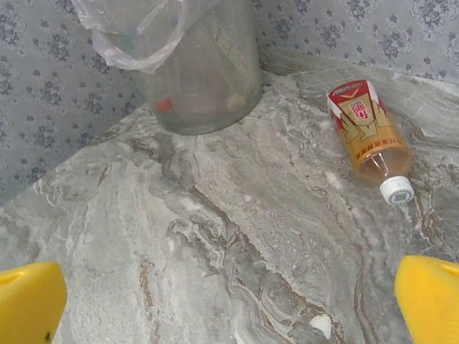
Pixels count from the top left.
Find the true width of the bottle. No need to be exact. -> 62 mm
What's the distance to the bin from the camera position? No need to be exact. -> 451 mm
